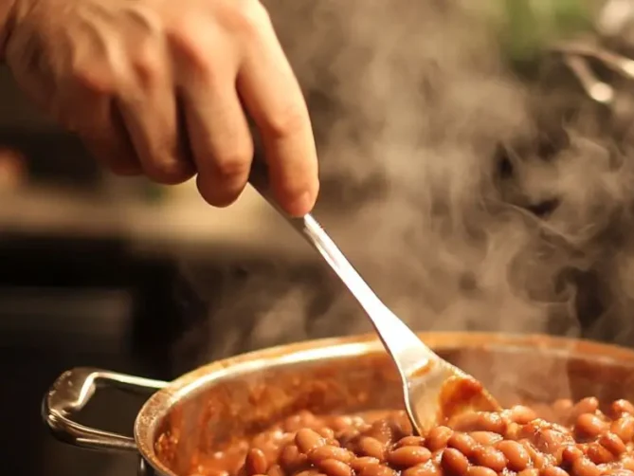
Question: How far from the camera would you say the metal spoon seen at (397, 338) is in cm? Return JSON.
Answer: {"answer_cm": 77.0}

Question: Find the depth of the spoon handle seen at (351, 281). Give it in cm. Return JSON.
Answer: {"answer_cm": 75.9}

